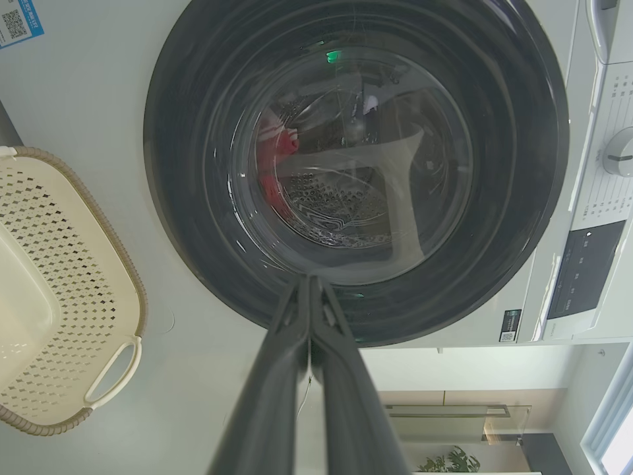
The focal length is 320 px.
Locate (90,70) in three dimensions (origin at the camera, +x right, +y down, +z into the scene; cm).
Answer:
(-24.5, -18.1, 33.3)

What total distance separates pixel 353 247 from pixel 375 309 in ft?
0.29

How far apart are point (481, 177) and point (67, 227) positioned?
0.49 metres

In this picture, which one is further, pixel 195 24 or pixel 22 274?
pixel 22 274

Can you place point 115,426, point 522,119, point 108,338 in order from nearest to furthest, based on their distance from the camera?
1. point 522,119
2. point 108,338
3. point 115,426

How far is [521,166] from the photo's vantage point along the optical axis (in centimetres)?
30.0

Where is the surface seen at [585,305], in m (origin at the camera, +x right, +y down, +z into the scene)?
(0.333, 0.085, 0.391)

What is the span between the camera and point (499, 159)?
310mm

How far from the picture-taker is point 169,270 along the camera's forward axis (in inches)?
18.70

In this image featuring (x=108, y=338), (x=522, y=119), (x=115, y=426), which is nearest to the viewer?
(x=522, y=119)

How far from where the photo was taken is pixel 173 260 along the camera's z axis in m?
0.47

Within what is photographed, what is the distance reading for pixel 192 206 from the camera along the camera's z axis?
37.1 cm

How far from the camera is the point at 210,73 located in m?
0.31

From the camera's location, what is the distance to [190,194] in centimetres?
36.5

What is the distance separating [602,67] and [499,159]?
10.7 centimetres

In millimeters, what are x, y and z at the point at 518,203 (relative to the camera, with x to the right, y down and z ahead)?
(201, -33, 317)

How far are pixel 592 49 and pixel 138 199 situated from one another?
50.0 centimetres

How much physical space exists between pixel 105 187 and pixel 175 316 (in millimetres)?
236

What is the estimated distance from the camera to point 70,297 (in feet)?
1.41

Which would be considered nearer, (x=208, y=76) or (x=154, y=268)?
(x=208, y=76)

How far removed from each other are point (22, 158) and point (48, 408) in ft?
0.88

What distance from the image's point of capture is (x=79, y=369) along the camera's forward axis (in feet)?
1.21

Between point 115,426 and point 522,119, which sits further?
point 115,426
